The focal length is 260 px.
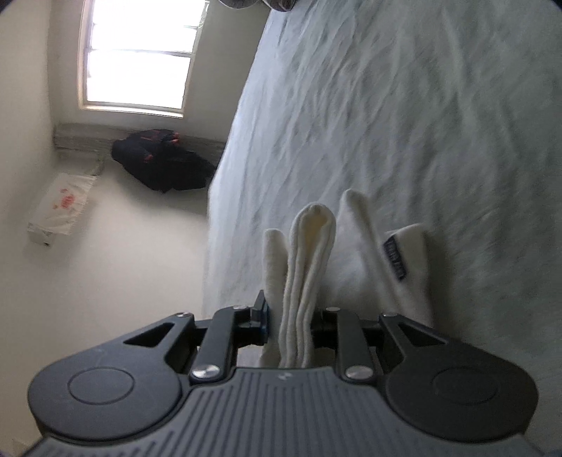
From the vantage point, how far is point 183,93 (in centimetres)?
218.8

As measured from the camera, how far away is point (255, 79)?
0.906m

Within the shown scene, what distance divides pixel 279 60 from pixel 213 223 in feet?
3.550

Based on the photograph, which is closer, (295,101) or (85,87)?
(295,101)

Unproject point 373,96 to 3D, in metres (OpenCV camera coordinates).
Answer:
(0.076, -0.116, 0.189)

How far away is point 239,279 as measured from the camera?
1.945 ft

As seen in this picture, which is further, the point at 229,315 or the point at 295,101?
the point at 295,101

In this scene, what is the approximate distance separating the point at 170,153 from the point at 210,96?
0.689 m

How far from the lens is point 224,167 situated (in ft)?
4.774

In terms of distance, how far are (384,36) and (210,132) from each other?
8.909 ft

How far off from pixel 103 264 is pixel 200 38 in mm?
2159

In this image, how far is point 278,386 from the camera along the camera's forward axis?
5.2 centimetres

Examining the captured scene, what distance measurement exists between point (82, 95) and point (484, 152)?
3.061 m

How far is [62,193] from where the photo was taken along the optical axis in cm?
178.2

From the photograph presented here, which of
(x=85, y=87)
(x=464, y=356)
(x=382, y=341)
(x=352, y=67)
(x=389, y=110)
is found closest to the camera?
(x=464, y=356)

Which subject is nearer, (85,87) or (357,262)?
(357,262)

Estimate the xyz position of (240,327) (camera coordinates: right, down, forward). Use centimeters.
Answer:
(-1.7, 3.6, 9.5)

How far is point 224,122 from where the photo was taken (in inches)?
98.05

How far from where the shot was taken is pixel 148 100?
2.241 m

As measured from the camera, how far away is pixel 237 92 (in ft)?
7.334

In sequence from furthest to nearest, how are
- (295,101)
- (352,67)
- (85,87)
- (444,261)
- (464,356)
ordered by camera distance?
(85,87) > (295,101) > (352,67) > (444,261) > (464,356)

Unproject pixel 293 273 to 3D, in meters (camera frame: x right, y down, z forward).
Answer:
(0.004, 0.017, 0.110)

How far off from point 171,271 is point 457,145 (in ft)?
7.400
